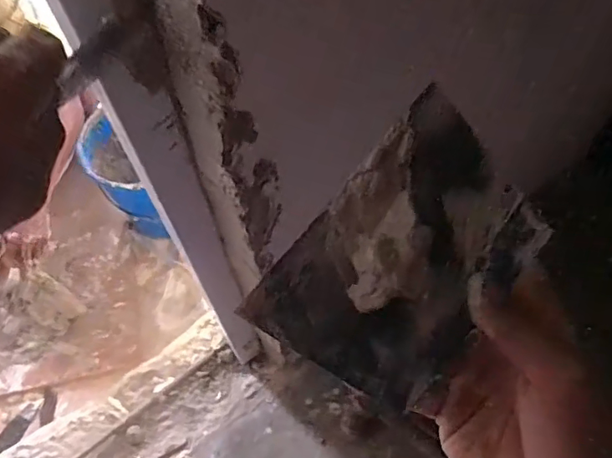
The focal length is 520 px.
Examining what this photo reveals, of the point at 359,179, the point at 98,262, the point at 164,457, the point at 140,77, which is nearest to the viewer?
the point at 359,179

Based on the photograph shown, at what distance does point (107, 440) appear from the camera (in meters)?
0.75

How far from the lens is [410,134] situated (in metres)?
0.26

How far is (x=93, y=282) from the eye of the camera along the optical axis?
3.937 ft

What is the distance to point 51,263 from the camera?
4.001 ft

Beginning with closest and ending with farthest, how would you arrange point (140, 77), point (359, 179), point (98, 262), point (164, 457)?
point (359, 179) → point (140, 77) → point (164, 457) → point (98, 262)

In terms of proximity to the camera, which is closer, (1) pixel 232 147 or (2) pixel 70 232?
(1) pixel 232 147

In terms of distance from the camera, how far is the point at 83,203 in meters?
1.25

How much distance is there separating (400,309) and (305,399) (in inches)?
21.38

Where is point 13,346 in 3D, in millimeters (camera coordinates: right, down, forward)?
(-613, 246, 1094)

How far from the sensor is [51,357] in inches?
43.46

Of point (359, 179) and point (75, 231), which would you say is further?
point (75, 231)

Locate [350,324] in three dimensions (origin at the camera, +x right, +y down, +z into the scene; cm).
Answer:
(2.2, 4.7, 25.4)

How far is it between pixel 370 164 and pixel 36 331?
107.2 centimetres

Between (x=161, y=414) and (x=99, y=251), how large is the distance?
0.58m

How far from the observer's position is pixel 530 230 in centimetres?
26.4

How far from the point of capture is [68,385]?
1063mm

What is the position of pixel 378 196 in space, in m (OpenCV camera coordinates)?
(0.036, -0.016, 0.257)

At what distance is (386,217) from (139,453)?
63.9cm

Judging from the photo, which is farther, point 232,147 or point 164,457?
point 164,457

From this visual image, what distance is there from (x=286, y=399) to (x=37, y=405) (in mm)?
607

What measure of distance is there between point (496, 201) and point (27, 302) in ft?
3.63

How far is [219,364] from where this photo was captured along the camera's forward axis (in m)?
0.80
